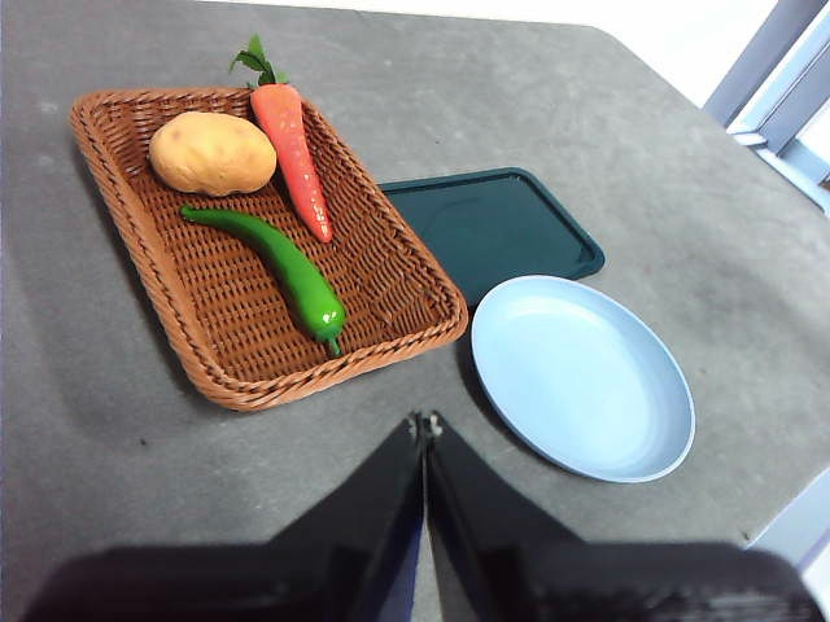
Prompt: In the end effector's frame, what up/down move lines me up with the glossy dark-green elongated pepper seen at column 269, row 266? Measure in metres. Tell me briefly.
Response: Move 0.054 metres down.

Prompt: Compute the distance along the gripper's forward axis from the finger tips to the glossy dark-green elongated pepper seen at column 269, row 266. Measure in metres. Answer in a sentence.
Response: Along the gripper's pointing direction, the glossy dark-green elongated pepper seen at column 269, row 266 lies ahead of the fingertips by 0.323 metres.

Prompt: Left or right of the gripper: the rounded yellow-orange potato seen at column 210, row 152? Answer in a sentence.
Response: With the gripper as reference, the rounded yellow-orange potato seen at column 210, row 152 sits to the left.

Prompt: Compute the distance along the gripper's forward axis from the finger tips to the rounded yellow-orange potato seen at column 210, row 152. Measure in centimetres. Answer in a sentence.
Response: Along the tool axis, the rounded yellow-orange potato seen at column 210, row 152 sits beyond the tool tip by 34.4 centimetres.

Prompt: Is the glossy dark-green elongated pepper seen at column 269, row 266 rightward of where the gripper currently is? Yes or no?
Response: No.

